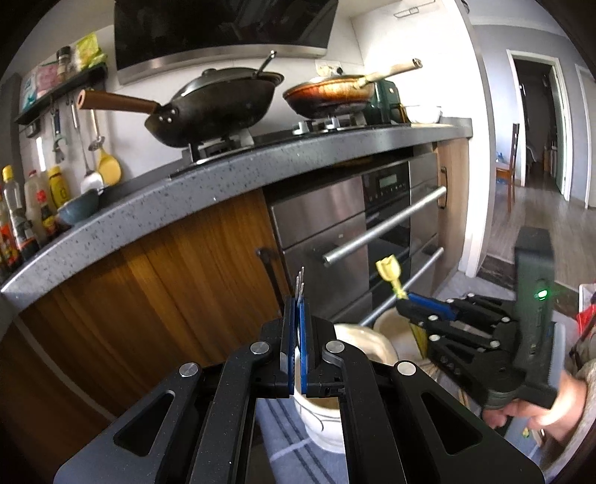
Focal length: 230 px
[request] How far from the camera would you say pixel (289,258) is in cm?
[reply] 38.7
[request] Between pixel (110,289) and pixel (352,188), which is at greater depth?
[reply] pixel (352,188)
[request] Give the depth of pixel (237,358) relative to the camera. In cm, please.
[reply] 7.1
